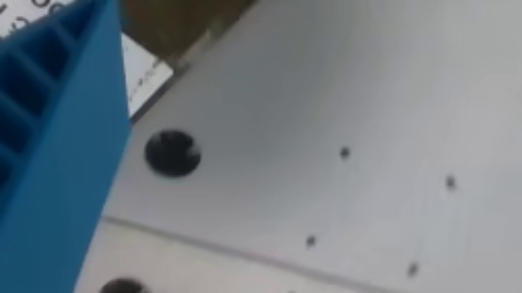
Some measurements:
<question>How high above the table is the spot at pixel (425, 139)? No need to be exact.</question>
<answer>Relative to the table, the height of the spot at pixel (425, 139) is 0cm.</answer>
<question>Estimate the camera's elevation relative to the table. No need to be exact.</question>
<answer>The camera is 34cm above the table.</answer>
